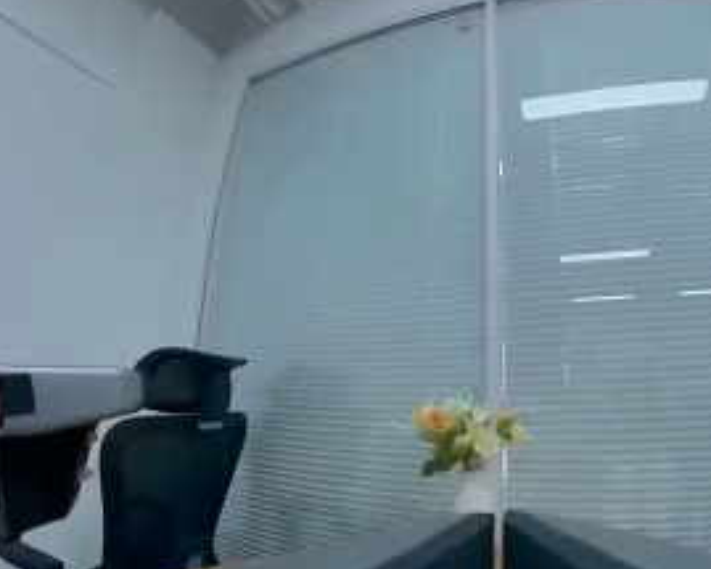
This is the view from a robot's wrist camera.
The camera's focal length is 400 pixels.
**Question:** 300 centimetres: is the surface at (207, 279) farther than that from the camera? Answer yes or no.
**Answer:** no

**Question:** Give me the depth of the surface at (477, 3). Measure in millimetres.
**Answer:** 1161

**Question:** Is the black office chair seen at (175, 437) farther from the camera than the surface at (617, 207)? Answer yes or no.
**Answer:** yes

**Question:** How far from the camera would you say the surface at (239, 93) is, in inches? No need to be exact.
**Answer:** 68

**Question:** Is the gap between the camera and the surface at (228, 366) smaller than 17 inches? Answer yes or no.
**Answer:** no

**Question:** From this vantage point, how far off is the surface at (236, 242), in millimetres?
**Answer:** 1486

